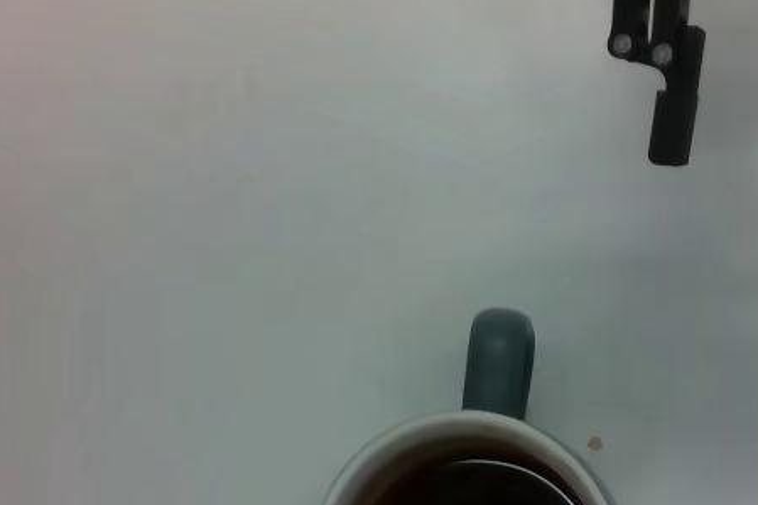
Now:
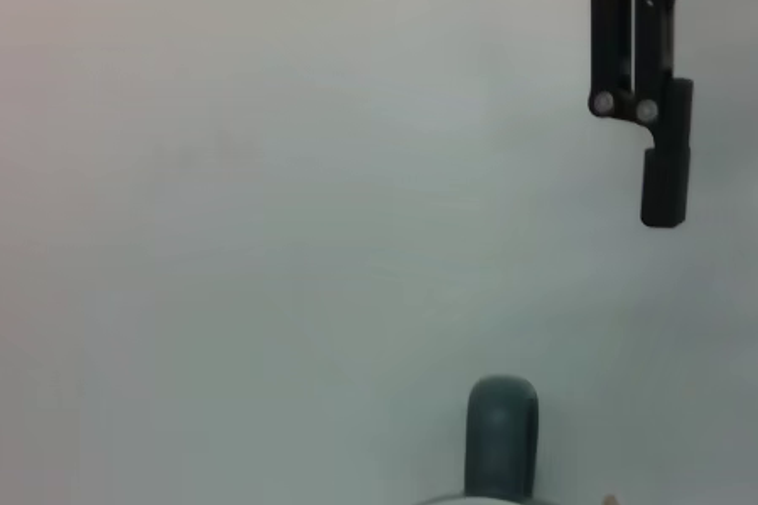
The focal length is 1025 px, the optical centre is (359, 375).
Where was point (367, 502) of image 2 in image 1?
[364, 429]
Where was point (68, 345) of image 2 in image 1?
[85, 262]
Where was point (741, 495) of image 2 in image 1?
[720, 443]
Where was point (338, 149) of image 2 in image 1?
[359, 92]
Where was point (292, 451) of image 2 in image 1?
[296, 377]
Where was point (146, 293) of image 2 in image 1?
[163, 217]
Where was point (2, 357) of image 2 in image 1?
[20, 270]
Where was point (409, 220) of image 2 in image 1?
[423, 164]
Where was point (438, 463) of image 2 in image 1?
[434, 397]
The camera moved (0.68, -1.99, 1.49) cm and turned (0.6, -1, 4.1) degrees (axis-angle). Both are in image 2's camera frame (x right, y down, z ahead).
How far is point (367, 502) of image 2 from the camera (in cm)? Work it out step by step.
Same point in image 1: (364, 429)
Lens distortion: small
With the camera's turn undone = (364, 429) rotated by (-0.6, 1, -4.1) degrees = (386, 439)
Parallax in y = 439 - 502 = -63 px
Pixels from centre = 439 - 375 = 64 px
Depth = (focal length · move down - pixels from centre · move ahead) / parallax = (1025 · (-1.99) - 64 · 1.49) / (-63) = (-2039.75 - 95.36) / (-63) = -2135.11 / (-63) = 33.9 cm
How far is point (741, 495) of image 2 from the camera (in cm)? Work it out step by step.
Same point in image 1: (720, 443)
Lens distortion: small
With the camera's turn undone = (720, 443) rotated by (-0.6, 1, -4.1) degrees = (745, 427)
Parallax in y = 427 - 495 = -68 px
Pixels from centre = 427 - 375 = 52 px
Depth = (focal length · move down - pixels from centre · move ahead) / parallax = (1025 · (-1.99) - 52 · 1.49) / (-68) = (-2039.75 - 77.48) / (-68) = -2117.23 / (-68) = 31.1 cm
